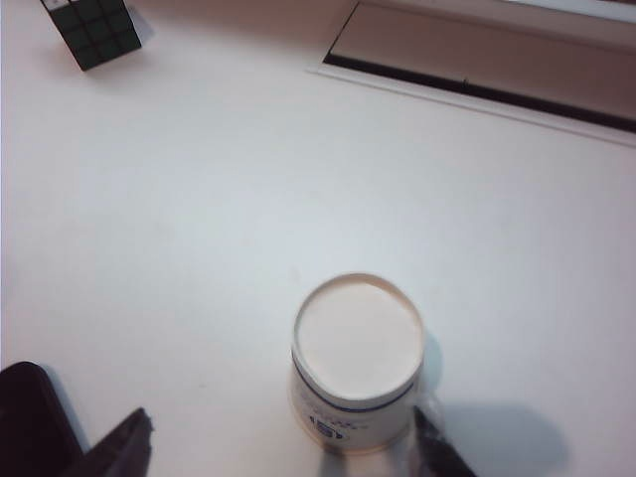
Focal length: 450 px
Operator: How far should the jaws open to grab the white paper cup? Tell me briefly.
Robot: About 5.1 cm, judging by the image.
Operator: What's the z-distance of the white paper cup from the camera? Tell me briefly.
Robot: The white paper cup sits about 18.6 cm away.
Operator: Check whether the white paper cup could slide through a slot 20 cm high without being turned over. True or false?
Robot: true
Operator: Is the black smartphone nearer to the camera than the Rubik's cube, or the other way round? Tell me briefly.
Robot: The black smartphone is in front.
